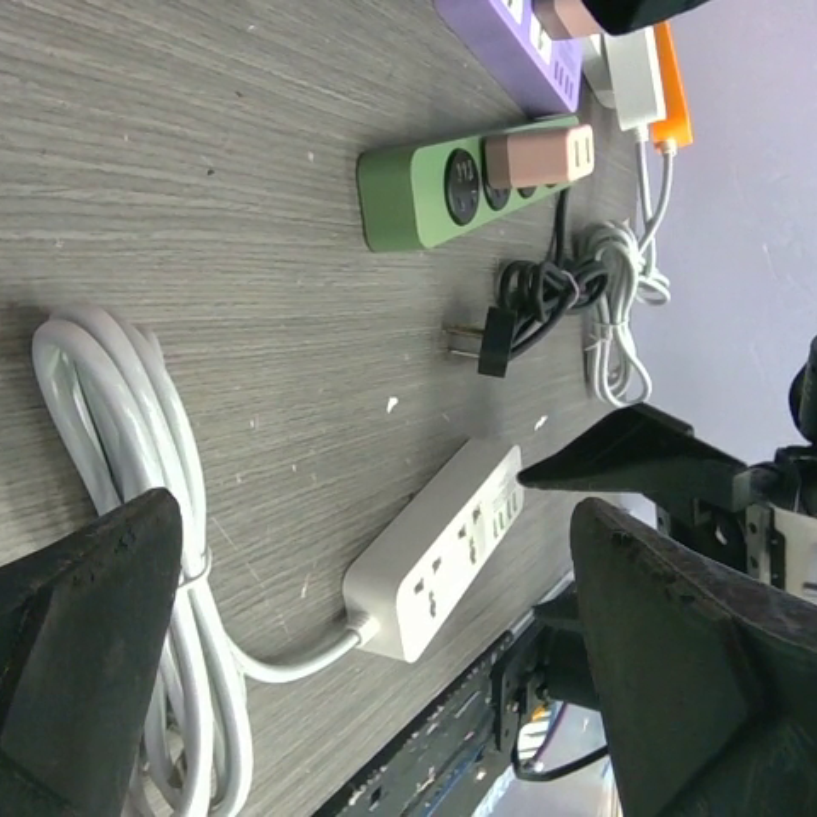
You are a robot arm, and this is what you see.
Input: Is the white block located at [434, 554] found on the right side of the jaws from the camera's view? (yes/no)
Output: yes
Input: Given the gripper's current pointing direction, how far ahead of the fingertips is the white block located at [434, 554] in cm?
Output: 10.1 cm
